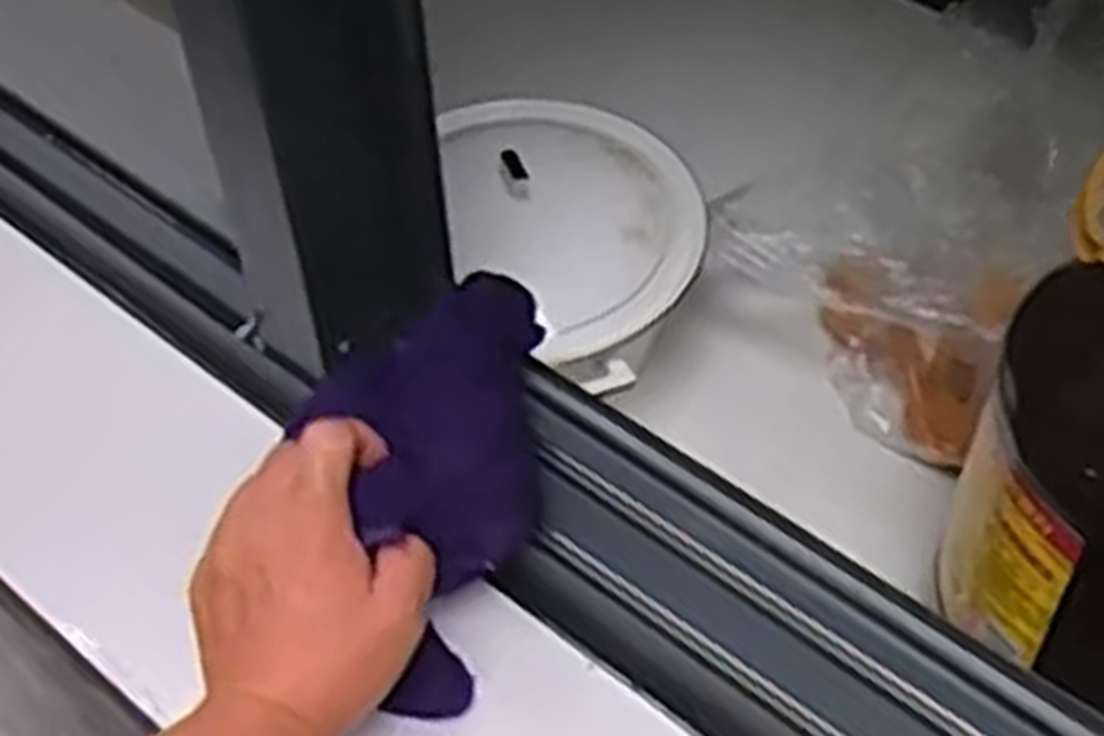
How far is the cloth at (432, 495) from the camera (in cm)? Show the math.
Edges: (463, 279), (455, 718)
Physical size ~ 18.8 cm
Size in pixels = sqrt((463 - 455)**2 + (718 - 279)**2) = 439 px
Focal length ~ 1410 px
Depth = focal length * physical size / size in pixels = 1410 * 18.8 / 439 = 60.4 cm
